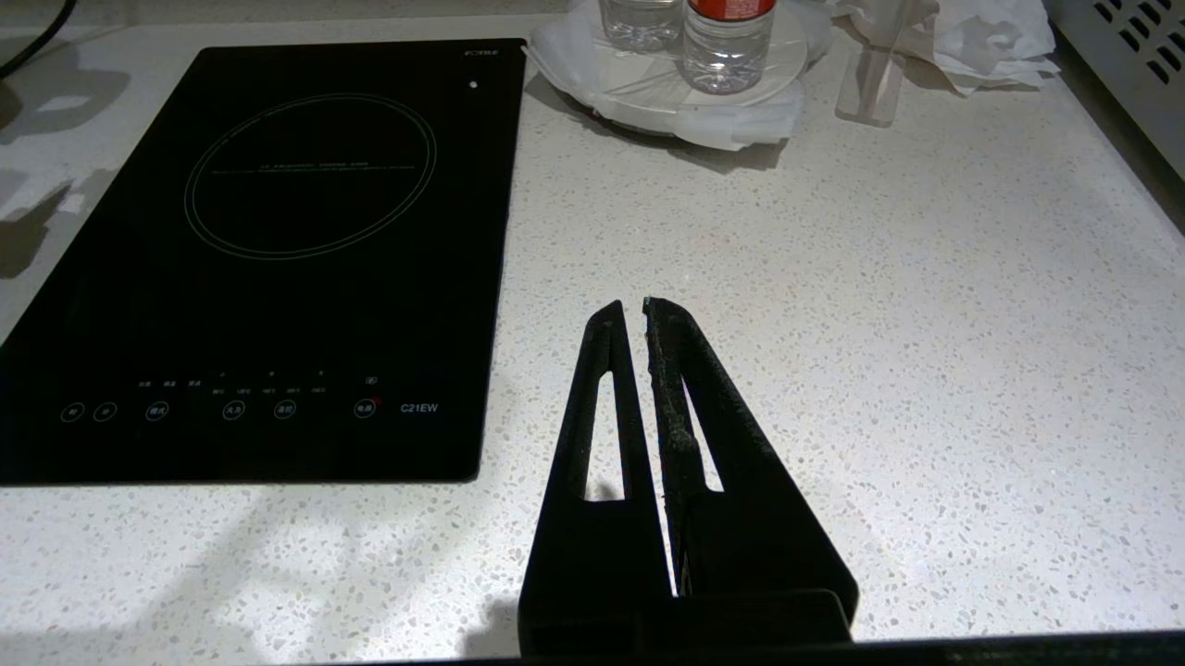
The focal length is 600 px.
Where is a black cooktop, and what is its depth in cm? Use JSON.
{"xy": [248, 343], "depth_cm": 36.0}
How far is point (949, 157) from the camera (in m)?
0.446
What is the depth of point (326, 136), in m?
0.472
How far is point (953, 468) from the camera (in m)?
0.310
